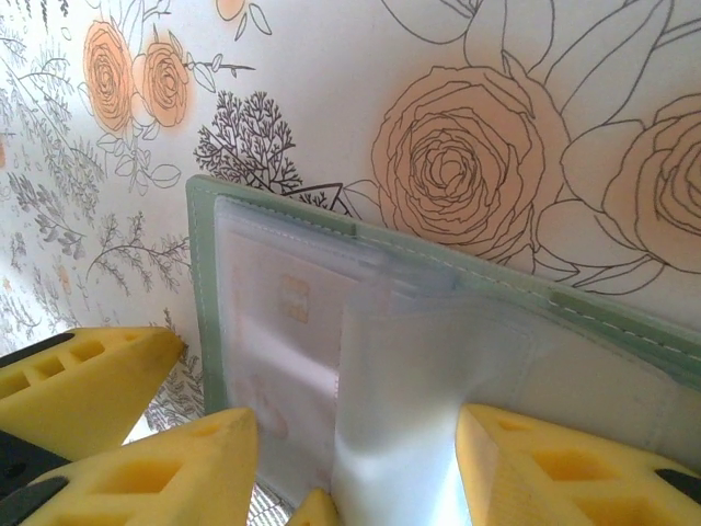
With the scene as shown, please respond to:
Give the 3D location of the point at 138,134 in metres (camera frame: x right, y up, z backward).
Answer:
(-0.080, 0.047, -0.157)

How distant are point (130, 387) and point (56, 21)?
0.508 ft

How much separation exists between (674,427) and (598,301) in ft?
0.08

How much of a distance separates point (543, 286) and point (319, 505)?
8.2 centimetres

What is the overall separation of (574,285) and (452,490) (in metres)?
0.06

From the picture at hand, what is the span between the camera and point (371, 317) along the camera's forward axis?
9.3 centimetres

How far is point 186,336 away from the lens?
0.17 metres

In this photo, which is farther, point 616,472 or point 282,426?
point 282,426

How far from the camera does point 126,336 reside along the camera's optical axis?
0.16 meters

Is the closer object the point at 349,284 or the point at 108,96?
the point at 349,284

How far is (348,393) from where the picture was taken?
10.1cm

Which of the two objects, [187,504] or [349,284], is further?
[349,284]

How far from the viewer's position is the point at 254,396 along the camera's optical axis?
0.13 metres

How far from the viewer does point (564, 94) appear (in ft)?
0.23

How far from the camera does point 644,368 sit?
70mm

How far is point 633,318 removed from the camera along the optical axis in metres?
0.07

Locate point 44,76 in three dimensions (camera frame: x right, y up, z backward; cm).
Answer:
(-14.6, 8.8, -19.9)
